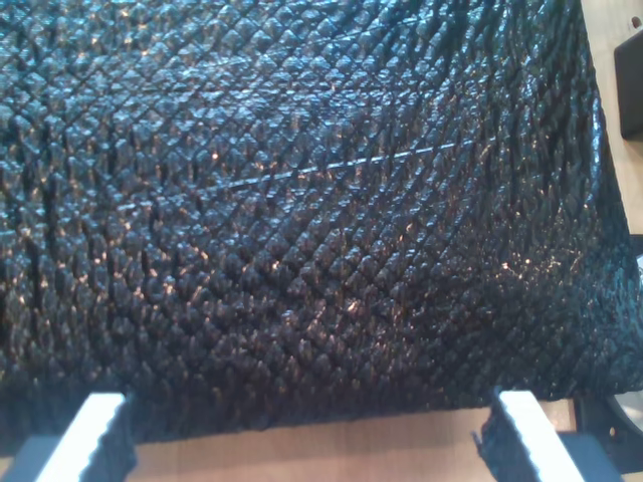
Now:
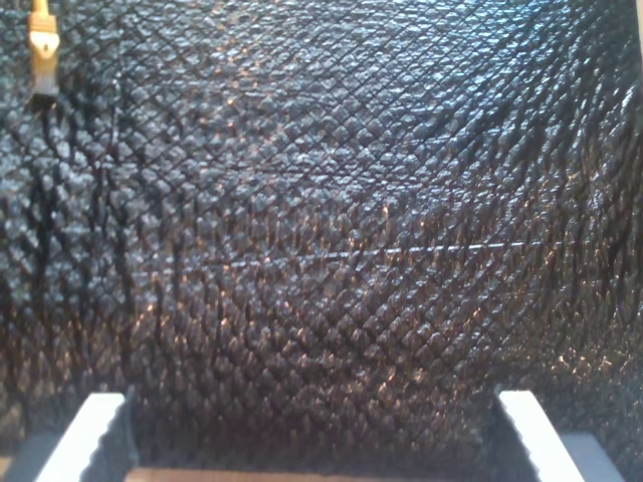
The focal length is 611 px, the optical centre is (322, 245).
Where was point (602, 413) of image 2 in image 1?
[554, 317]
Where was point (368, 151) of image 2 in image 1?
[267, 57]
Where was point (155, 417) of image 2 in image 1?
[48, 396]
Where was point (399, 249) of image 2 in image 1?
[315, 167]
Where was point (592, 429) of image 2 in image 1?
[546, 337]
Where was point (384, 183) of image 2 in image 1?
[290, 93]
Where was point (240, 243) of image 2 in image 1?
[126, 182]
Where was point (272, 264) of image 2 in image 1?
[168, 202]
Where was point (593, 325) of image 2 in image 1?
[537, 225]
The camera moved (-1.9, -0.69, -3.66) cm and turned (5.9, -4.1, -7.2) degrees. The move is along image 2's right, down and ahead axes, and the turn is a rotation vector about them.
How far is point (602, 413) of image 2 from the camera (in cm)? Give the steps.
Same point in image 1: (554, 317)
Lens distortion: small
Without the rotation = (554, 317) rotated by (-5.9, 4.1, 7.2) degrees = (595, 418)
Disparity in x = 595 - 602 = -7 px, too small to triangulate
Estimated depth ~ 29.5 cm
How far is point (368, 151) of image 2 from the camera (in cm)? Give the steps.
Same point in image 1: (267, 57)
Lens distortion: small
Without the rotation = (267, 57) rotated by (-5.9, 4.1, 7.2) degrees = (331, 122)
Disparity in x = 331 - 368 = -37 px
Pixels from centre = 331 - 322 = 9 px
Depth = (focal length * move right - pixels from centre * move ahead) / disparity = (611 * (-1.9) - 9 * (-3.66)) / (-37) = (-1160.9 - (-32.94)) / (-37) = -1127.96 / (-37) = 30.5 cm
